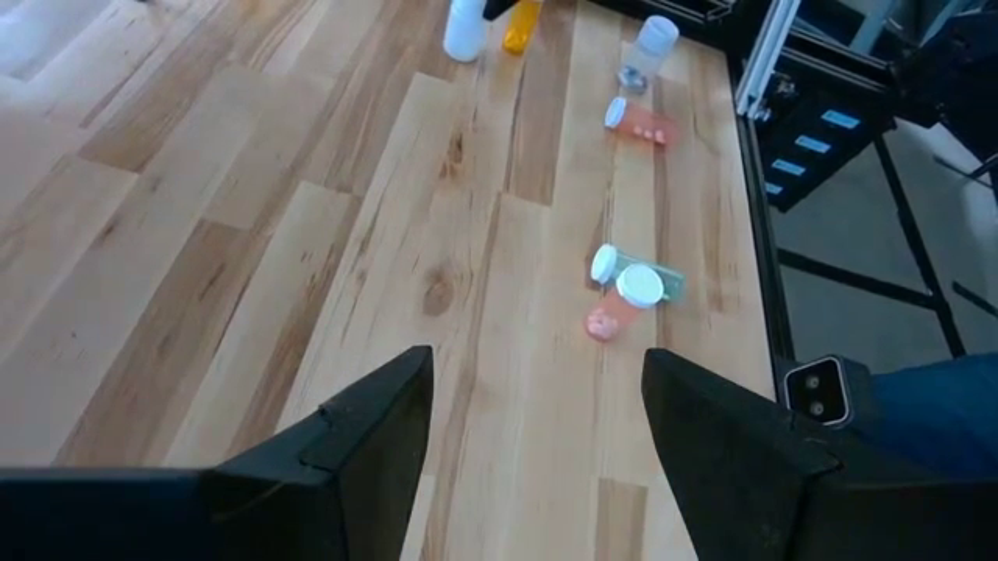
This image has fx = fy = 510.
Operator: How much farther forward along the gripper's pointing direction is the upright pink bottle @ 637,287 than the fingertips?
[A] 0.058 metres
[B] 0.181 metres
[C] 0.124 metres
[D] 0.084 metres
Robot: B
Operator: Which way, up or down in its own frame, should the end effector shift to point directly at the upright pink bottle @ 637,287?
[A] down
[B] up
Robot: A
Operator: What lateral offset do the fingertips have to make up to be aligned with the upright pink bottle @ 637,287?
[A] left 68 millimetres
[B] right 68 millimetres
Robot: B
